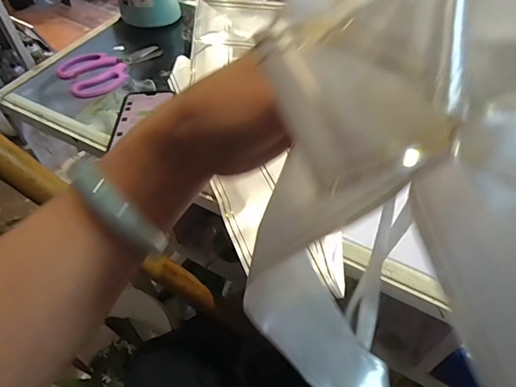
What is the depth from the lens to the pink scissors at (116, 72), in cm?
62.2
